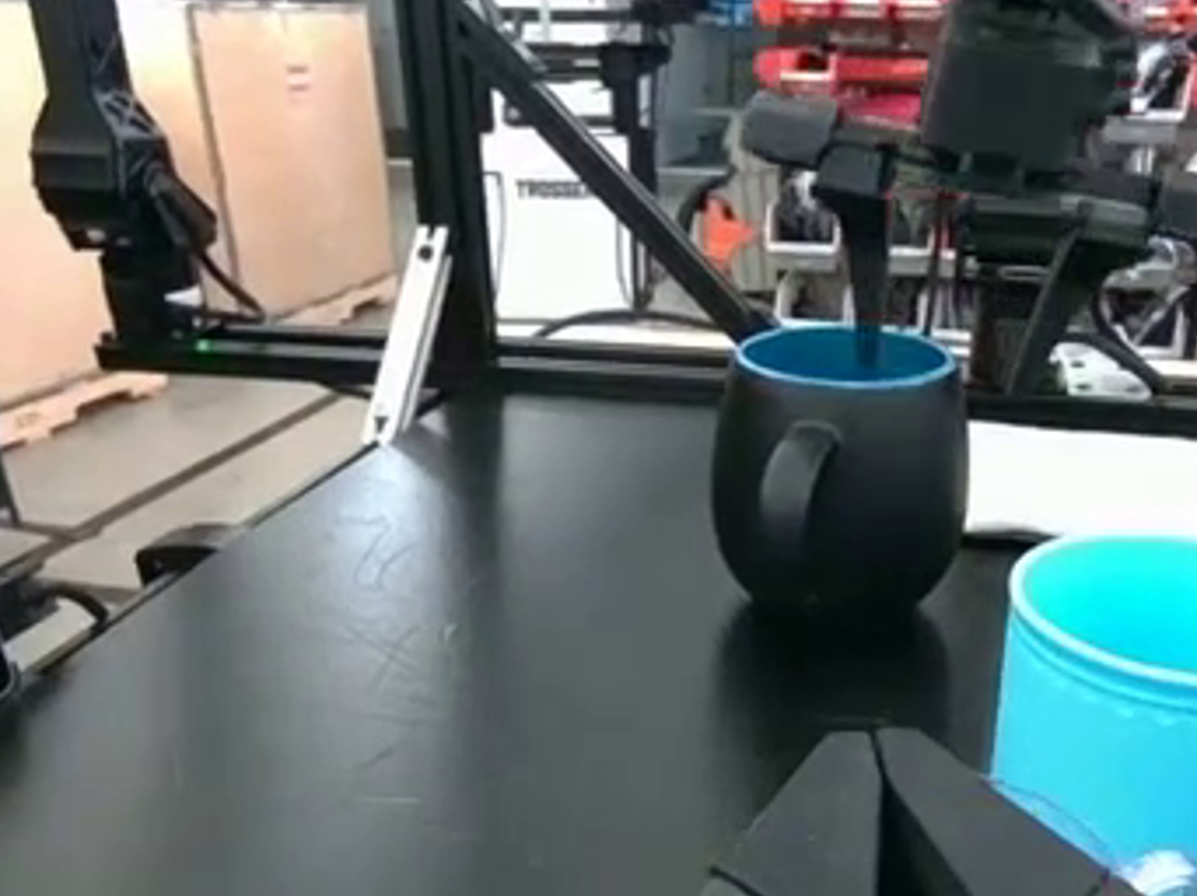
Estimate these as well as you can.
Question: To be horizontally centred in the wrist-camera photo, does the navy mug need to move right or left?
Answer: left

Question: Would a 20 cm gap between the fingers be too small for the navy mug? Write 1 for yes and 0 for no.
Answer: 0

